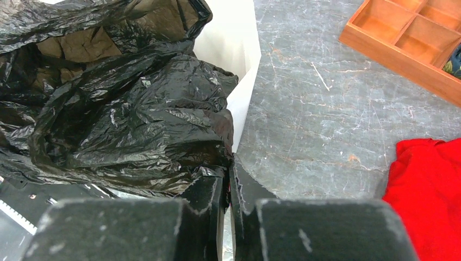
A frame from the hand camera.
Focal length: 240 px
**Question:** Assuming grippers parked at each side edge of the image and the closer one picks things up, will the right gripper pick up the trash bag at x=116, y=118?
**Answer:** no

**Question:** Which image direction, left or right, takes a centred tool toward the cloth at x=423, y=191?
**Answer:** right

**Question:** To tow the cloth at x=423, y=191 toward the nearer side edge of the picture, do you pull it right?
**Answer:** yes

**Question:** If the trash bag at x=116, y=118 were pushed sideways toward the image's nearest edge, would it go right or left?
**Answer:** left

